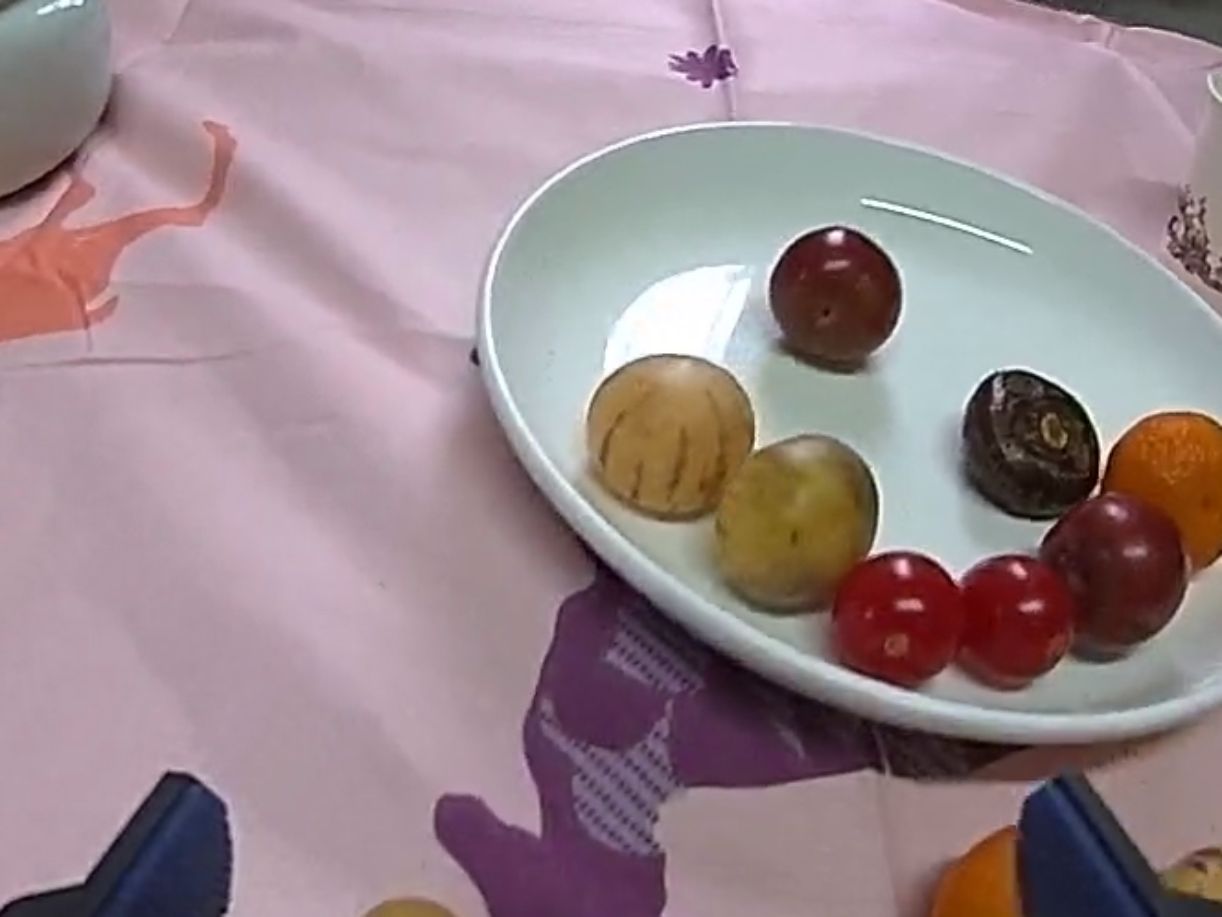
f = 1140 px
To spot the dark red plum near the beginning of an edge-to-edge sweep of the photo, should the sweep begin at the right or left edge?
Right.
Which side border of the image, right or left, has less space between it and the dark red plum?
Right.
